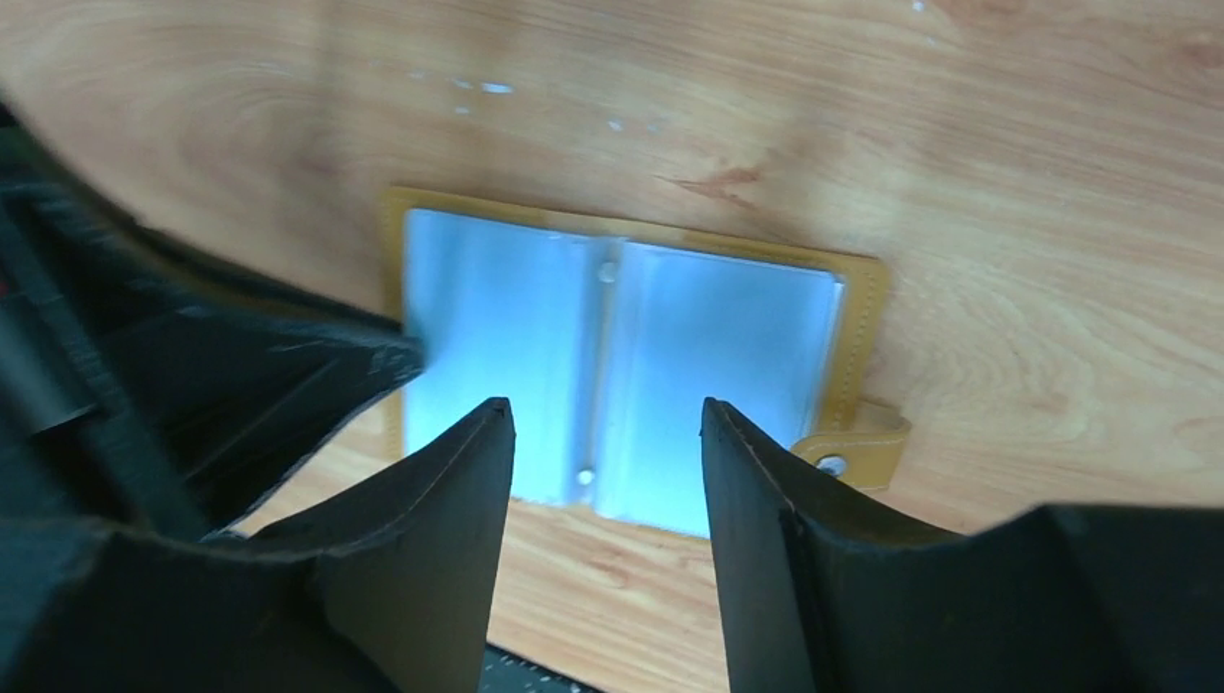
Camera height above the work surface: 19 cm
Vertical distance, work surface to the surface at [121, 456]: 10 cm
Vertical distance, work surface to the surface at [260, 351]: 6 cm
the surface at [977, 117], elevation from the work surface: 0 cm
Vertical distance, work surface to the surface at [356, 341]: 4 cm
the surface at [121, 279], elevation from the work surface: 10 cm
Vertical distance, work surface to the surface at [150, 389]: 9 cm
